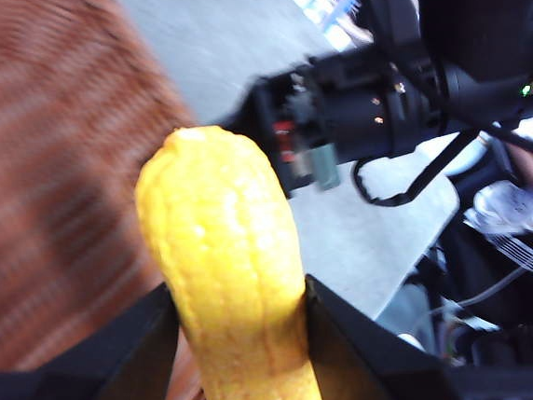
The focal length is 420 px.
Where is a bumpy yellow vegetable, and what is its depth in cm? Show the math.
Location: (221, 259)
Endpoints: (176, 306), (300, 259)
Size in the image = √((300 − 176)² + (306 − 259)²) = 133 px
Real size ≈ 3.0 cm
Distance = focal length × real size / size in the image = 420 × 3.0 / 133 = 9.5 cm
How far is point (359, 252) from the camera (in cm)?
58.0
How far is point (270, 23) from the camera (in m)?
0.807
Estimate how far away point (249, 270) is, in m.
0.089
